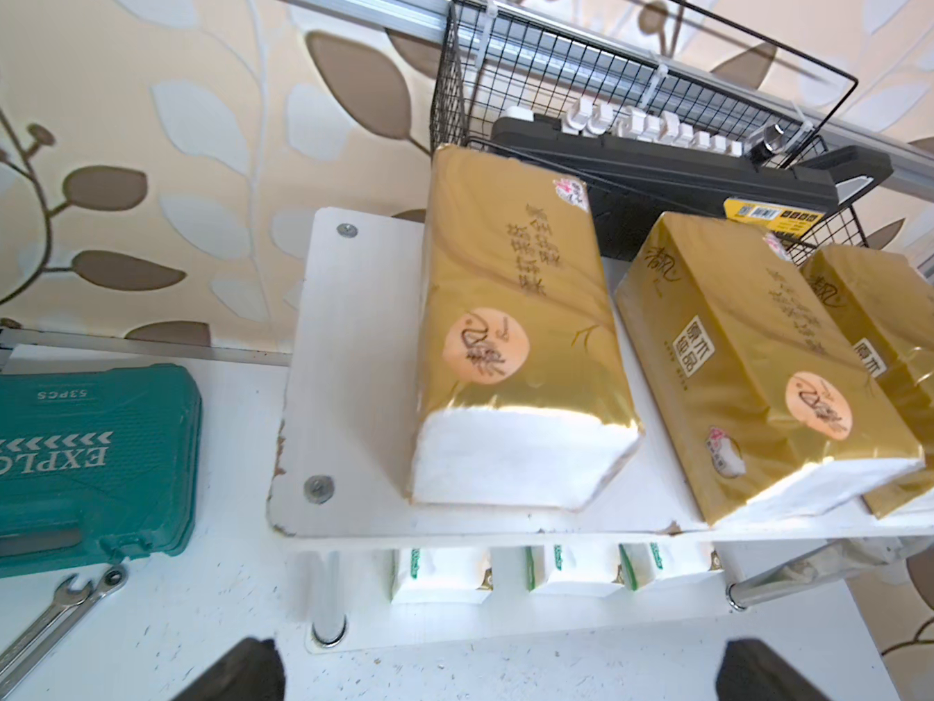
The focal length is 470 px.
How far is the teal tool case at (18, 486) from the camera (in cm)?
43.7
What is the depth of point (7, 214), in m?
0.451
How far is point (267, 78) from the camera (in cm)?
38.8
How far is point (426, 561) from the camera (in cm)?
41.7
